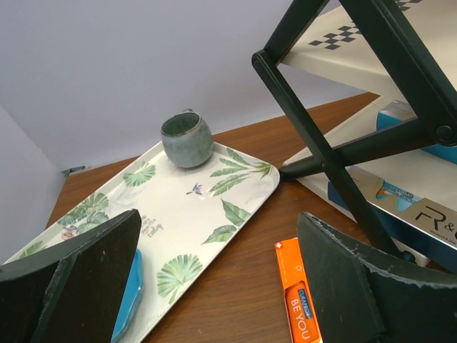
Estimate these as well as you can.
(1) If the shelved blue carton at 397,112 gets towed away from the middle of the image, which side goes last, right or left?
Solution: left
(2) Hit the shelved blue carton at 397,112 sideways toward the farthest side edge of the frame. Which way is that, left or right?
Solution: left
